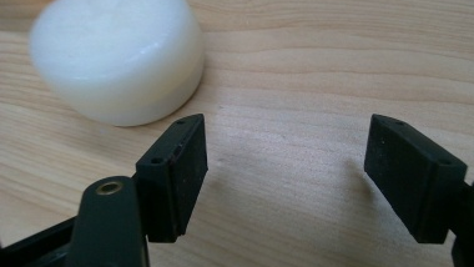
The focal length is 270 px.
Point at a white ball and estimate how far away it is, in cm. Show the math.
Position in the image: (116, 43)
Edge pixels: (50, 86), (192, 16)
Apparent size = sqrt((192 - 50)^2 + (86 - 16)^2) = 158 px
Actual size ≈ 6.0 cm
Depth = focal length * actual size / apparent size = 270 * 6.0 / 158 = 10.3 cm
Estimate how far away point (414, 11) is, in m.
0.155
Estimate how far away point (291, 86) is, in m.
0.132
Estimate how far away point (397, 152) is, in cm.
7.8
